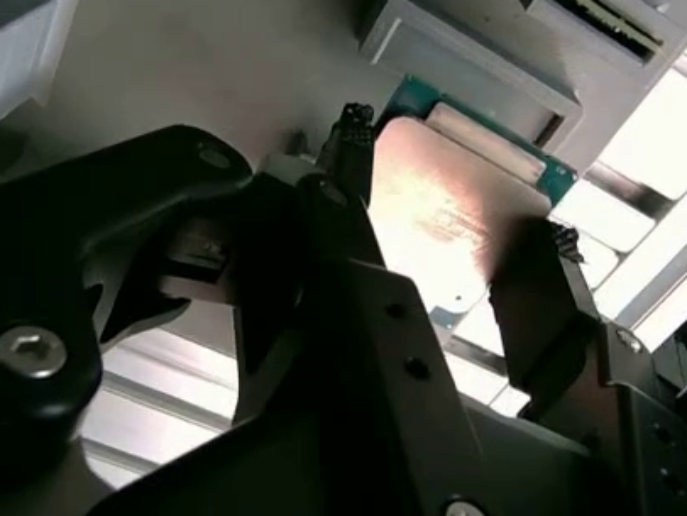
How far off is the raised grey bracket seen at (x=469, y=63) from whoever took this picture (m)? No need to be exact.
0.16 meters.
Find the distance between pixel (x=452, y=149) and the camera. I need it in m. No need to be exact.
0.14 meters.
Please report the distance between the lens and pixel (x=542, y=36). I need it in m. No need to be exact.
0.17 meters.
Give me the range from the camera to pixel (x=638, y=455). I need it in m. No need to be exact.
0.08 meters.
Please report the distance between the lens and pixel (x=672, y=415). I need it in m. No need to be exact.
0.10 meters.
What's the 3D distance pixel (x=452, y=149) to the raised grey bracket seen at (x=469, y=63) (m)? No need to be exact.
0.04 meters.
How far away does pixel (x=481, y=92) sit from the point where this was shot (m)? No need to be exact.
0.17 meters.
